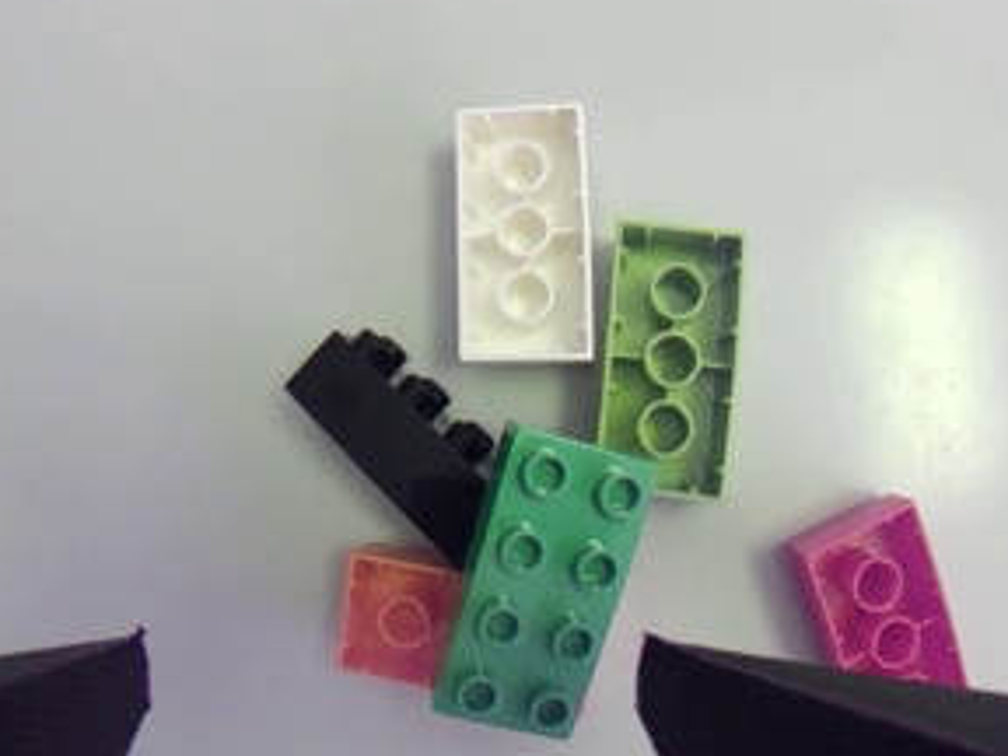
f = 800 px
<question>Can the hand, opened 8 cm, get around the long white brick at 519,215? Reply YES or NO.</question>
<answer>YES</answer>
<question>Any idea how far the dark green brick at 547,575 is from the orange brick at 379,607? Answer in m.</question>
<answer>~0.052 m</answer>
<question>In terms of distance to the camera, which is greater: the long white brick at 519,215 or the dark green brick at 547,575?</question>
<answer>The long white brick</answer>
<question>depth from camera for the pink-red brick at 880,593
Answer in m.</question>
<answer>~0.164 m</answer>
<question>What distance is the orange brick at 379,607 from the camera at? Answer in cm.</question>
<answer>~19.5 cm</answer>
